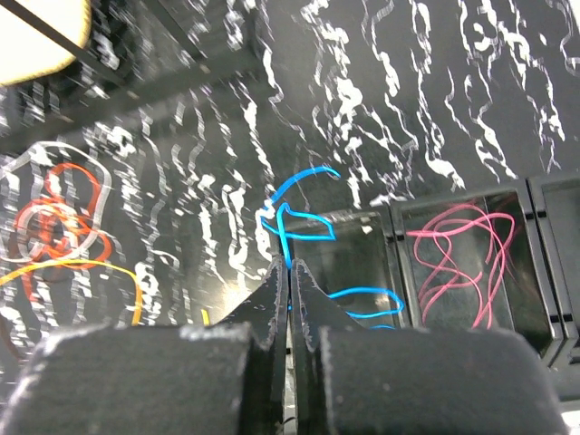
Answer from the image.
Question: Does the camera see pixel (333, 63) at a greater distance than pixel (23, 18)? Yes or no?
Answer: yes

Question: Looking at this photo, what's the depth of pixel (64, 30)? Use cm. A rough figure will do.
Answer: 45 cm, roughly.

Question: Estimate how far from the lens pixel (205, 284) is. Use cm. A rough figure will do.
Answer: I'd say 44 cm.

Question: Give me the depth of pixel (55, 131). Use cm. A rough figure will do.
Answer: Pixel (55, 131) sits about 47 cm away.

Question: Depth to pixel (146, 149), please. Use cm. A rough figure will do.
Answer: It's roughly 48 cm from the lens.

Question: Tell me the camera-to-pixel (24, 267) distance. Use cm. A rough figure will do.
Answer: 50 cm or so.

